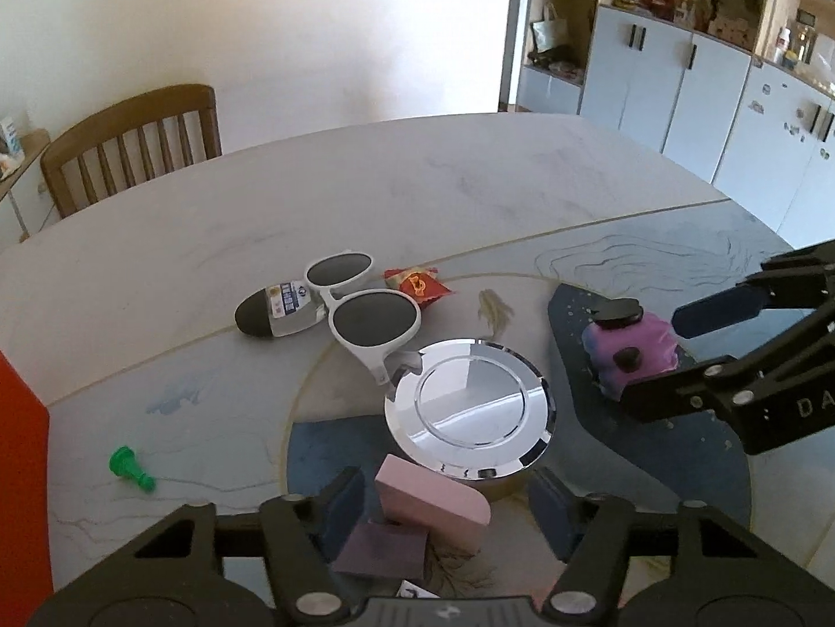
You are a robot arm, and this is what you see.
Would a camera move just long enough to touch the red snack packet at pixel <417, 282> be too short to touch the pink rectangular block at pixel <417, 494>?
no

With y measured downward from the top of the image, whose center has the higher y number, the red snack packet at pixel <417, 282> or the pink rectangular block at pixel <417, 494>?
the pink rectangular block

